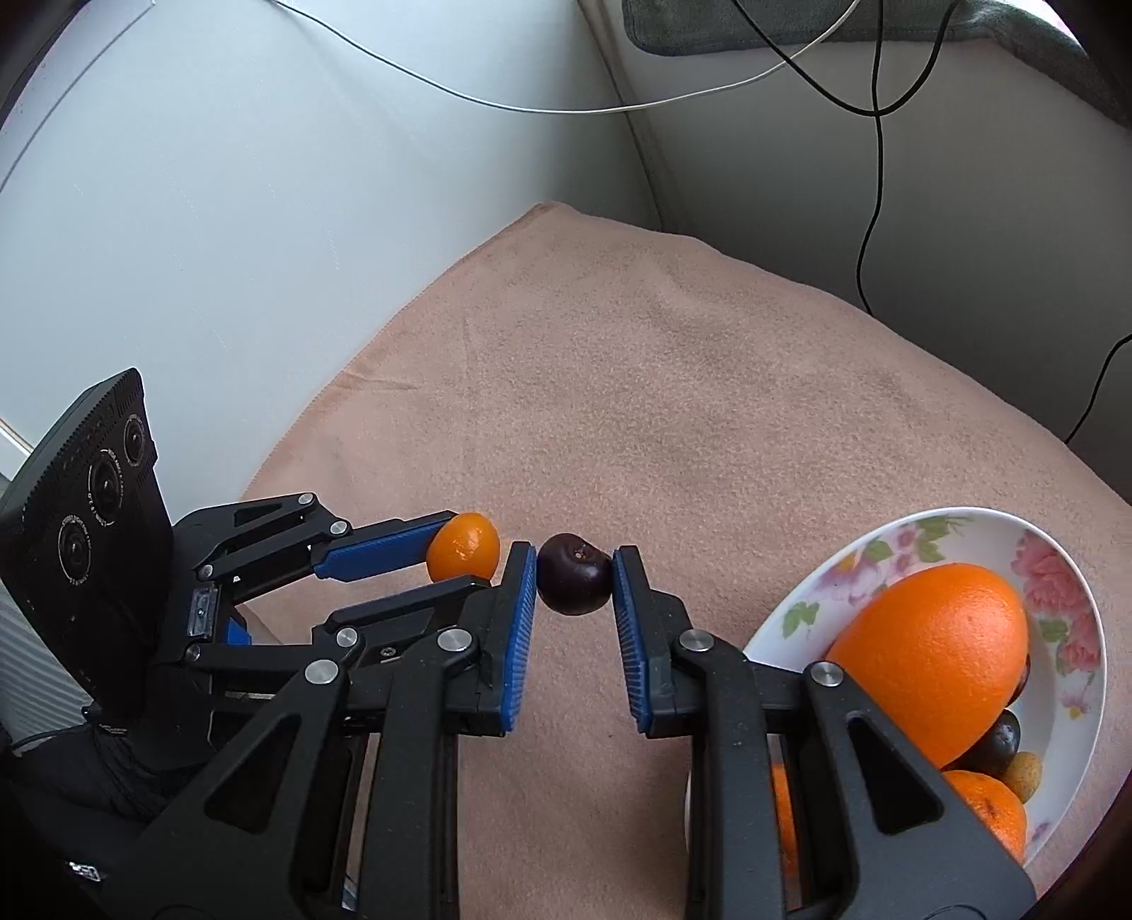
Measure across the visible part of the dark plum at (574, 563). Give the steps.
True size ~ 2.4 cm
Edge pixels: (574, 534), (574, 616)
Apparent size = 616 - 534 = 82 px
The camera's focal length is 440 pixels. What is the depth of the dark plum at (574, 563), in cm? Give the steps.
Distance = focal length * true size / apparent size = 440 * 2.4 / 82 = 12.9 cm
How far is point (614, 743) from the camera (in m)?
0.14
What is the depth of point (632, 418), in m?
0.21
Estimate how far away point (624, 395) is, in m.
0.22
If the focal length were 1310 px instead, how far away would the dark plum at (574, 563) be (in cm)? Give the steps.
Distance = focal length * true size / apparent size = 1310 * 2.4 / 82 = 38.3 cm
